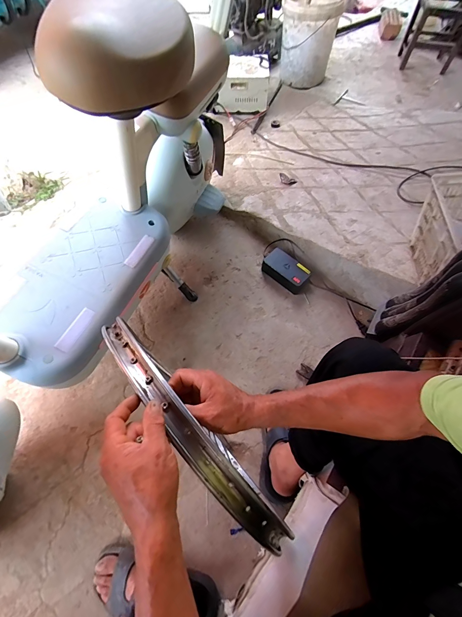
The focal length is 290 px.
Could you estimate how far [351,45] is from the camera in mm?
1791

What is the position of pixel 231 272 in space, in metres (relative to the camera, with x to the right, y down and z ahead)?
(0.001, -0.133, 1.075)

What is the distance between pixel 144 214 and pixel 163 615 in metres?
0.762

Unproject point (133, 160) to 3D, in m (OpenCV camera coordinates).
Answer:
(-0.220, -0.333, 0.661)

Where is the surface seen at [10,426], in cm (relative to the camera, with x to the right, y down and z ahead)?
(-50.5, 27.0, 67.0)

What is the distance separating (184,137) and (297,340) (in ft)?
2.205

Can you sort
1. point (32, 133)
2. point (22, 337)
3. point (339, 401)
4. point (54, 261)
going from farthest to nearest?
point (32, 133) → point (54, 261) → point (22, 337) → point (339, 401)

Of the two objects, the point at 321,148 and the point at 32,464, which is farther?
the point at 321,148

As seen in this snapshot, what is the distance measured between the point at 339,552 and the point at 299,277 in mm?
755

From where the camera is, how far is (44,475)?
764 mm

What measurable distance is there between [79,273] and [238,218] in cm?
67.0

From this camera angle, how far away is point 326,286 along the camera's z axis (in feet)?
3.434

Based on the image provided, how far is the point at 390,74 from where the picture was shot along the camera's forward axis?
1677 mm

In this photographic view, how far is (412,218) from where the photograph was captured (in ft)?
3.263

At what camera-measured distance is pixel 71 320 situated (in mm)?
640

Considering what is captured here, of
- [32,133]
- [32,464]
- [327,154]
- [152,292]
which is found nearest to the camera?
[32,464]

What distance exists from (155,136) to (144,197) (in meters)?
0.154

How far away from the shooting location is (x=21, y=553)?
691mm

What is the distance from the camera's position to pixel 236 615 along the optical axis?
511 millimetres

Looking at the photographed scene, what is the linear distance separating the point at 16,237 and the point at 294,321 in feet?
3.534

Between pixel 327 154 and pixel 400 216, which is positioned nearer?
pixel 400 216

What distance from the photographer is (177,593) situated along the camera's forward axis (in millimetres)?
266

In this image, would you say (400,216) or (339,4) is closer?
(400,216)
